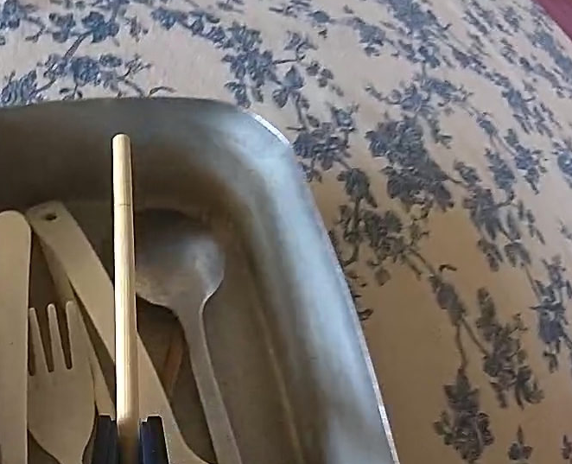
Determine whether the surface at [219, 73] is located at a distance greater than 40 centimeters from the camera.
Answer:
nope
